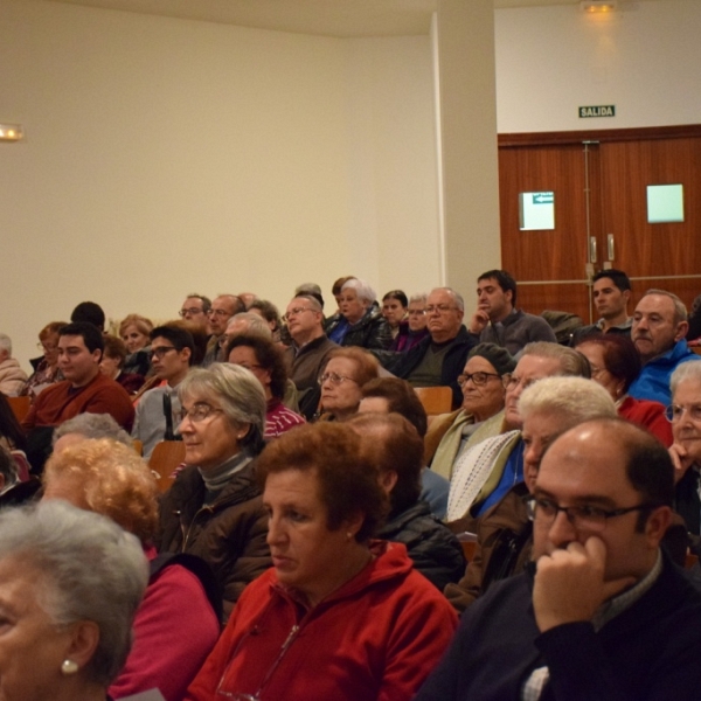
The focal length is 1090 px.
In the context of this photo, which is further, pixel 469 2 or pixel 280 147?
pixel 280 147

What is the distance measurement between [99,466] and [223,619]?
0.48m

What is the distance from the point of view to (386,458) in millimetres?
2771

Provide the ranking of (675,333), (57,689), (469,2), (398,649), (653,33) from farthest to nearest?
(653,33) > (469,2) > (675,333) > (398,649) > (57,689)

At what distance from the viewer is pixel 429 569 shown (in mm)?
2684

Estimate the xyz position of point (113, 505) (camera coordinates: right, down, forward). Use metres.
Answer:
(-0.56, 0.37, 2.59)

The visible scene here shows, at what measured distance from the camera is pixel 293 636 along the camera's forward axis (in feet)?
7.31

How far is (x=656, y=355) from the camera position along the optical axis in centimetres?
520

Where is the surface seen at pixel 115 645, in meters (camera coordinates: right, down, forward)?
(-0.38, 0.47, 1.76)

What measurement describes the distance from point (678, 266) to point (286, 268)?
12.8ft

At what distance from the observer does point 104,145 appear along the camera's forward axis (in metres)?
10.4

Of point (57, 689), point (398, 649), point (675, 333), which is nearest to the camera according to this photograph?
point (57, 689)

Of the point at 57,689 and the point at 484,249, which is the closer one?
the point at 57,689

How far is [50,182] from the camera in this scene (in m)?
10.2

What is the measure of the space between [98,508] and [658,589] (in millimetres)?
1386

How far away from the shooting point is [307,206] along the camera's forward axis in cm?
1128

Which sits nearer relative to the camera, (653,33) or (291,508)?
(291,508)

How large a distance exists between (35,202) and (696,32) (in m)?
6.44

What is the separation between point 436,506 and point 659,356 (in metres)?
2.08

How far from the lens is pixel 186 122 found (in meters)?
10.7

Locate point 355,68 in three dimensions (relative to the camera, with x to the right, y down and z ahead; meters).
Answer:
(0.05, -2.92, 11.30)

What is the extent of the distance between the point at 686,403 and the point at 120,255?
791 cm

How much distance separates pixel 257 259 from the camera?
11.1 metres
